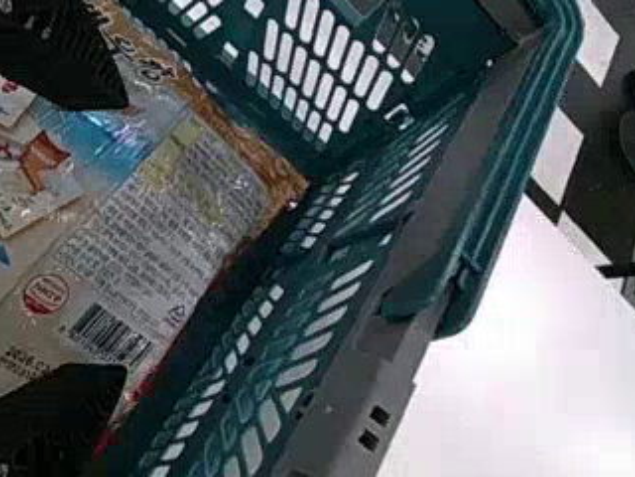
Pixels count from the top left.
I'd like to know the width of the barcode. [mm] No need to be exact. Tell me briefly.
Answer: 15 mm
How long do you think the barcode is, in mm? No need to be exact. Tell me briefly.
Answer: It's 28 mm long.
What's the depth to the barcode, in mm? No need to be exact. Tell me briefly.
Answer: Its depth is about 165 mm.
